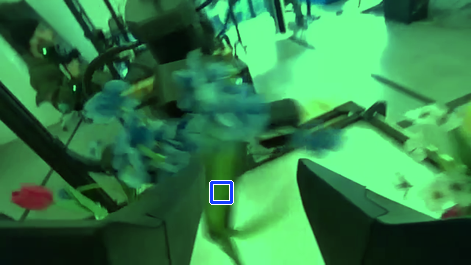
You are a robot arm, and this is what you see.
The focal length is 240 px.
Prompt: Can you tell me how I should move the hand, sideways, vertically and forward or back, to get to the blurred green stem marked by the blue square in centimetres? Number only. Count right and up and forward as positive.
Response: (-2.0, -5.8, +6.5)

